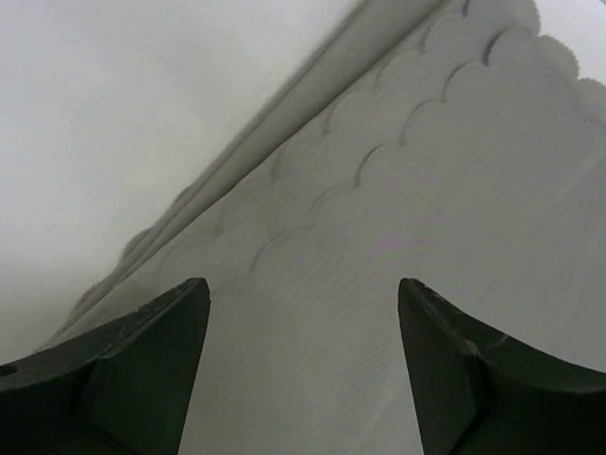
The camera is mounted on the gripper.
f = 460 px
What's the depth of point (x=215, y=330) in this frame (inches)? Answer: Roughly 8.6 in.
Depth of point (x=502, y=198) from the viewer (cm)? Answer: Roughly 25.4 cm.
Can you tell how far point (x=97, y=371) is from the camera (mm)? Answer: Roughly 79 mm.
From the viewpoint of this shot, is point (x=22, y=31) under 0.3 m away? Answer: Yes.
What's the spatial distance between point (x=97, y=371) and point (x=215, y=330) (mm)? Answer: Roughly 142 mm.
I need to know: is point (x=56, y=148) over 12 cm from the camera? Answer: Yes.
